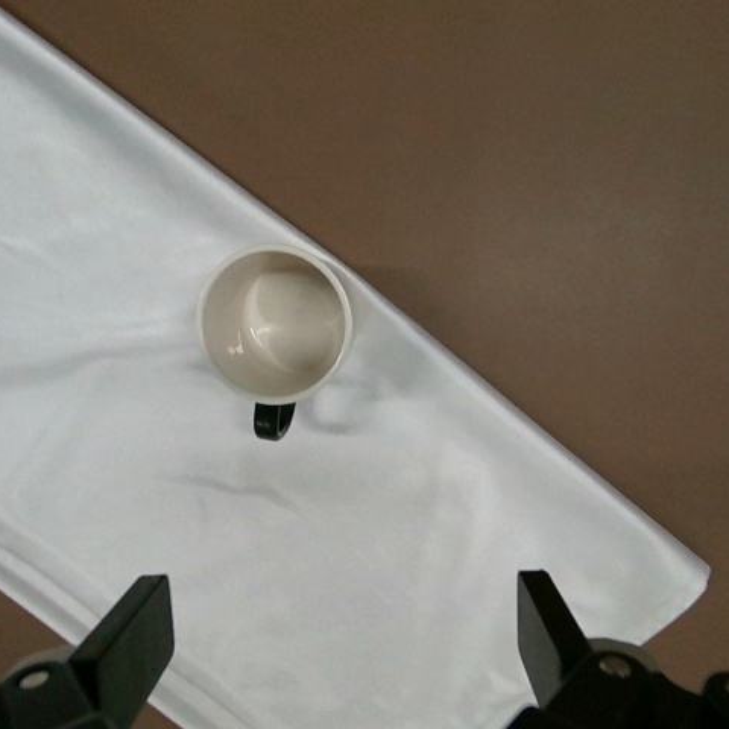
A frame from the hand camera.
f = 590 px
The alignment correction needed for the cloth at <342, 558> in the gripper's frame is 1.5 cm left and 8.9 cm down.
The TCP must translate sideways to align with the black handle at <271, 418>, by 5.6 cm left.
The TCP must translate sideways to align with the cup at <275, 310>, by 5.5 cm left.
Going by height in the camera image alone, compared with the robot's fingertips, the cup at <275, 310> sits higher.
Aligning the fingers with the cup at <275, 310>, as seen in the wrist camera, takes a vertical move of 7.1 cm up.
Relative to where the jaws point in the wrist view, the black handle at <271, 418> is 0.6 cm up.
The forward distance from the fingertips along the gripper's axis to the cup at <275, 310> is 20.9 cm.
